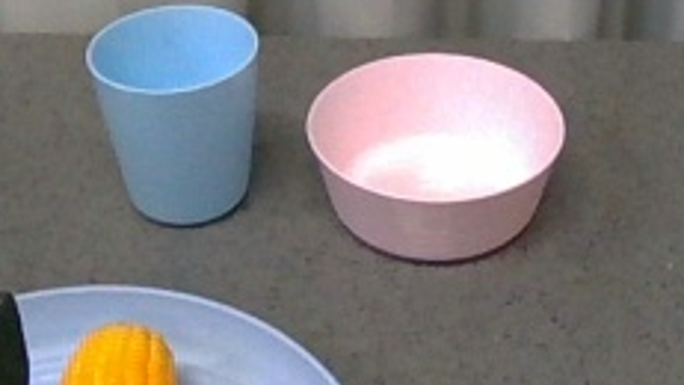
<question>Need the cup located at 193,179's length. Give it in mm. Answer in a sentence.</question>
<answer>Along its longest axis, the cup located at 193,179 measures 104 mm.</answer>
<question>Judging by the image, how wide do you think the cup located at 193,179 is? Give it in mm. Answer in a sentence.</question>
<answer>The estimated width of the cup located at 193,179 is 66 mm.</answer>
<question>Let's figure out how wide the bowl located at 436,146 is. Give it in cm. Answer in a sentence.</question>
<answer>The bowl located at 436,146 is approximately 11.1 cm in width.</answer>
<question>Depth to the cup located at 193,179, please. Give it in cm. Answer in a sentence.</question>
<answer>The cup located at 193,179 sits 53.7 cm from the camera.</answer>
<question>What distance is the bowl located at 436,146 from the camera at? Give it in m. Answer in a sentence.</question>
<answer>Seen from the camera, the bowl located at 436,146 lies at a depth of 0.602 m.</answer>
